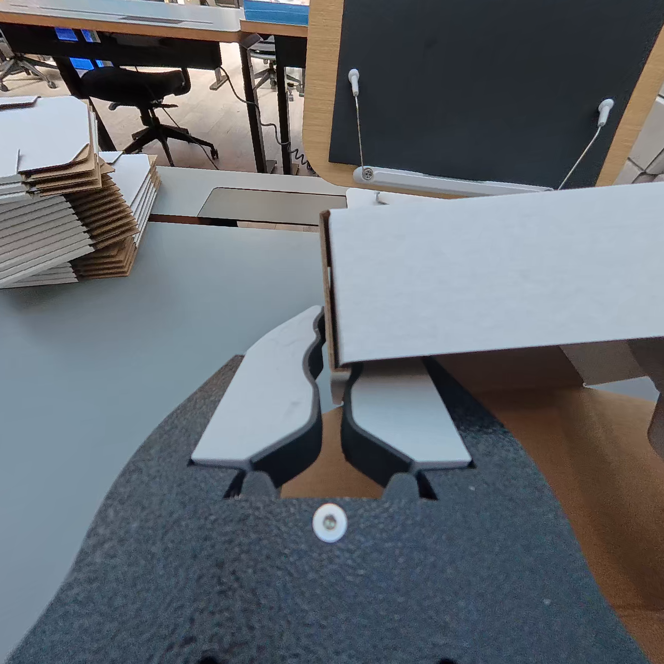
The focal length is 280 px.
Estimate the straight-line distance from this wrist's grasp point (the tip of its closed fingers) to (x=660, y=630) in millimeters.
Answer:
273

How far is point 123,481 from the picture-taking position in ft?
0.193

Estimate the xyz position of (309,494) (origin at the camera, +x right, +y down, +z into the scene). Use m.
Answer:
(-0.017, 0.120, 0.206)

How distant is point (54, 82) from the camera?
3.064 meters

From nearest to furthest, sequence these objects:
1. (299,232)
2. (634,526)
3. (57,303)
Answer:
1. (634,526)
2. (57,303)
3. (299,232)

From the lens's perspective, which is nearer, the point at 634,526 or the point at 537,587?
the point at 537,587

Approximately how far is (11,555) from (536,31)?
22.74 inches

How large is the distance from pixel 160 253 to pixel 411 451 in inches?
16.01

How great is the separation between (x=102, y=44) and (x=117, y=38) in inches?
3.21

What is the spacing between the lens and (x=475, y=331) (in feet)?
0.240

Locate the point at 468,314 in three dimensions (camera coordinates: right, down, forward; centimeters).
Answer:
(3.7, -0.5, 7.5)

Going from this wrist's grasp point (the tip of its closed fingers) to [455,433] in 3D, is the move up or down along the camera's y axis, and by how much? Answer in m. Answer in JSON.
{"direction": "down", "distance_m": 0.036}

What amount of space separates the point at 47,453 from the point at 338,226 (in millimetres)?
284

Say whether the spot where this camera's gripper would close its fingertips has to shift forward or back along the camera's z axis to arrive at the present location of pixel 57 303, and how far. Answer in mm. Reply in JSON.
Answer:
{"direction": "forward", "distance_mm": 160}

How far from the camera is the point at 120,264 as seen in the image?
0.326m

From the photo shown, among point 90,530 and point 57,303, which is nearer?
point 90,530

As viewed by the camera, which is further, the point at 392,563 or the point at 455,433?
the point at 455,433

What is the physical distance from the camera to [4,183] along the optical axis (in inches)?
9.06

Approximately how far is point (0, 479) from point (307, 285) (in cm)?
30.2

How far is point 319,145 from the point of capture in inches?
12.00

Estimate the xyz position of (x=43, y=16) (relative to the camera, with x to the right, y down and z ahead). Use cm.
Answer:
(-118.4, -129.7, 114.4)

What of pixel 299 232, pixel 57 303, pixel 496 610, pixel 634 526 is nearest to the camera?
pixel 496 610

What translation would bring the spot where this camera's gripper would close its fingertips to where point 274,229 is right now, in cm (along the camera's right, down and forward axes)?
(-8.5, -14.2, 27.4)

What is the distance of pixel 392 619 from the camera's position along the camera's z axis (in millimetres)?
39

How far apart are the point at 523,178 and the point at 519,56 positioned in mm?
106

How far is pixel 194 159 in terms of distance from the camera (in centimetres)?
212.0

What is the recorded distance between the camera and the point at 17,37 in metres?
1.250
